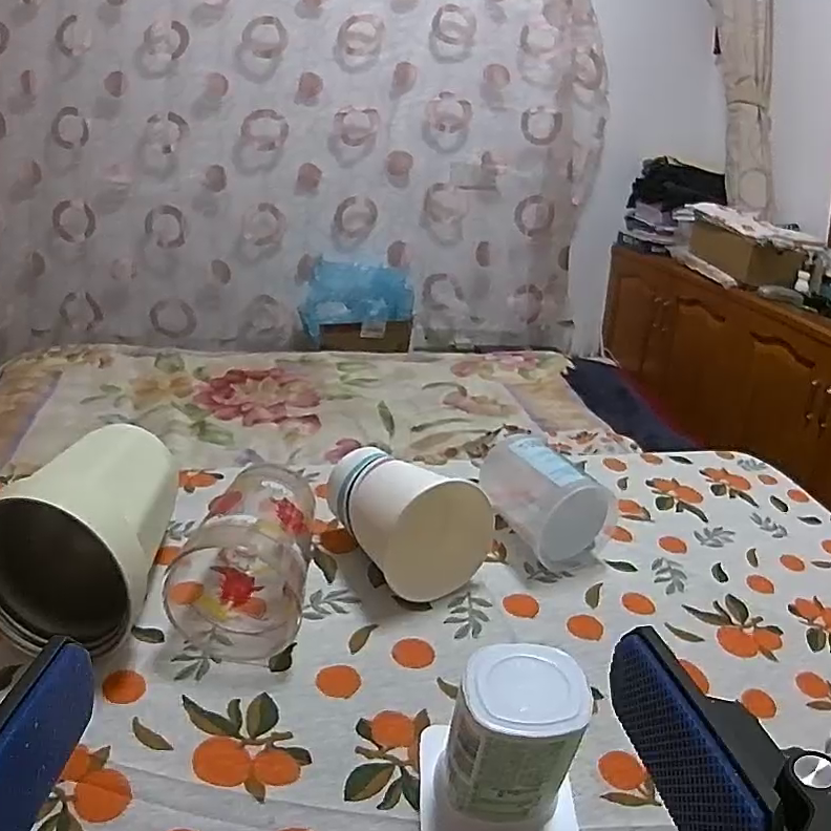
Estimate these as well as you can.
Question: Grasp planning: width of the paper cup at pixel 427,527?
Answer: 6.1 cm

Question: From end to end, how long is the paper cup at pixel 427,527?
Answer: 9.5 cm

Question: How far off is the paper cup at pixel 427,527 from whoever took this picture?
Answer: 32.5 cm

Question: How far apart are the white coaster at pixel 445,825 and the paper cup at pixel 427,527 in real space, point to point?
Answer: 15.1 cm

